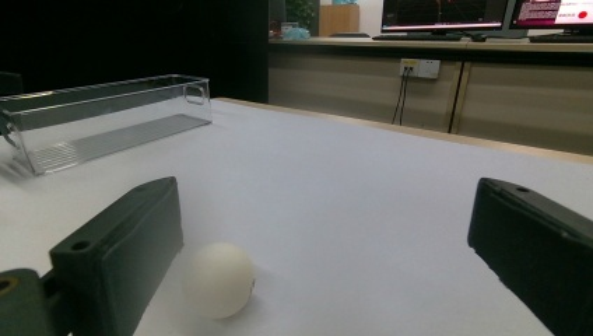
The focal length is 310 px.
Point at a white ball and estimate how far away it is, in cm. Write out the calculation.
Location: (218, 283)
Edge pixels: (219, 244), (219, 318)
Apparent size = 318 − 244 = 74 px
Real size ≈ 3.9 cm
Distance = focal length × real size ÷ apparent size = 310 × 3.9 ÷ 74 = 16.3 cm
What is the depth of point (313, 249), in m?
0.224
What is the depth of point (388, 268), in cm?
20.6
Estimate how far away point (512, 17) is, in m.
1.407
